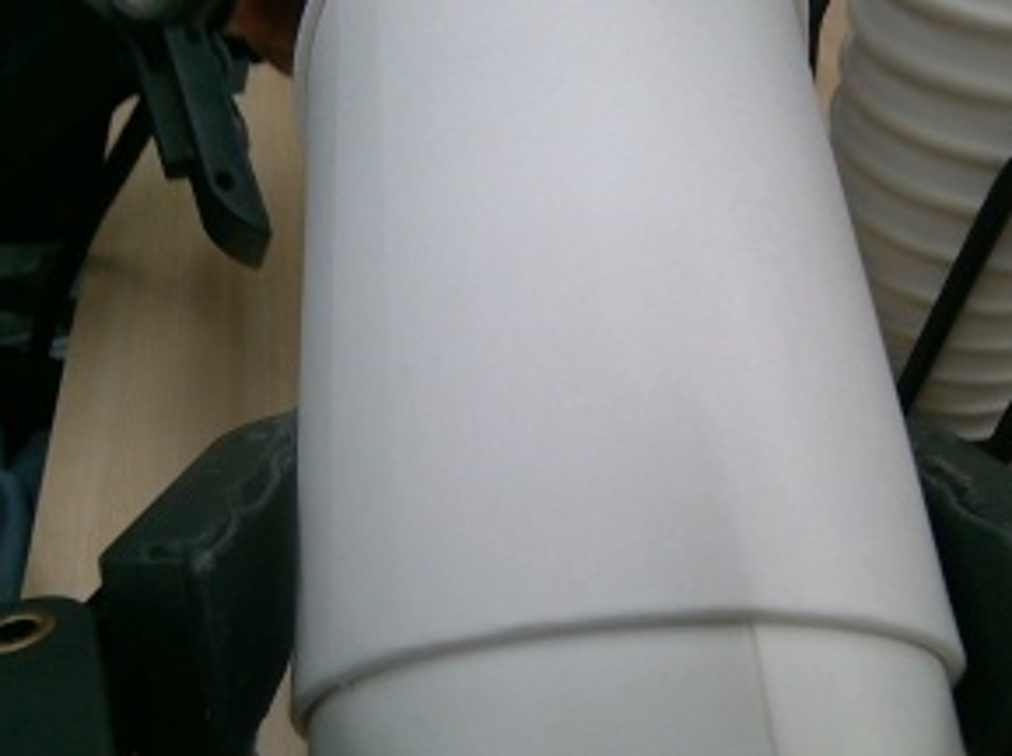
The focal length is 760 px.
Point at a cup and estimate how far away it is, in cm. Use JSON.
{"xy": [565, 316], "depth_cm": 6.8}
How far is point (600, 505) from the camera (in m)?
0.062
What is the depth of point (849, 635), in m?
0.062
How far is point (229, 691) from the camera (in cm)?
7.1
